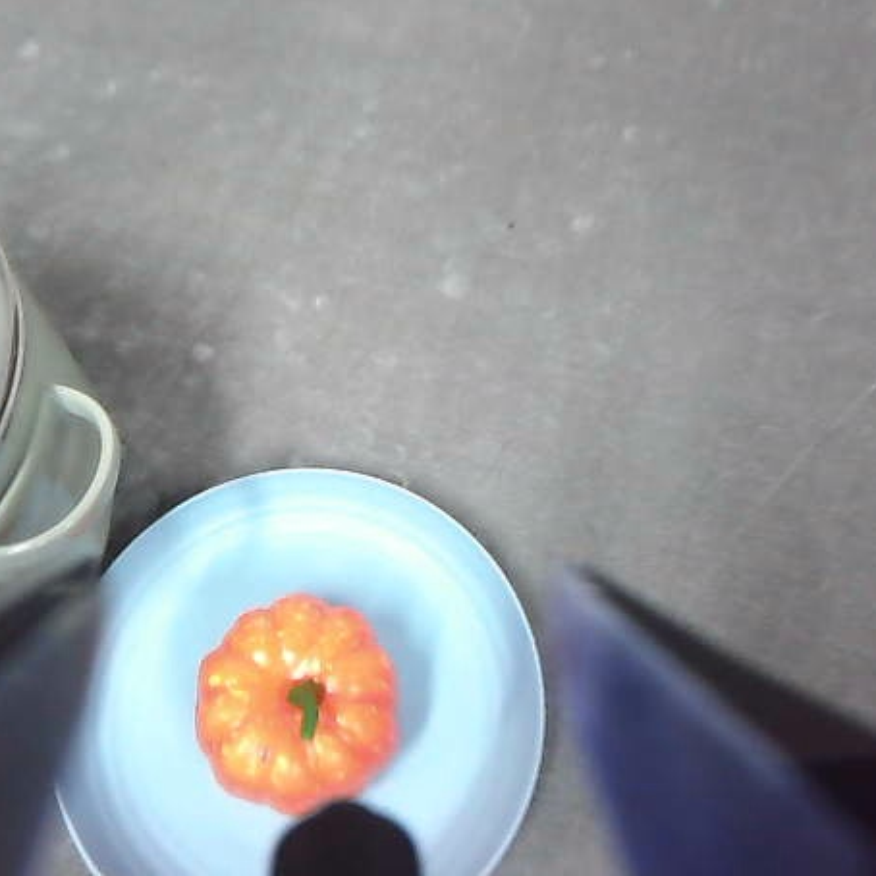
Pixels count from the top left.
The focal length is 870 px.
Would the orange pumpkin mostly fit inside a crop of the image's right half?
No.
Suppose I mirror this picture across its vertical axis. Would the orange pumpkin then appear on the left or right?
Right.
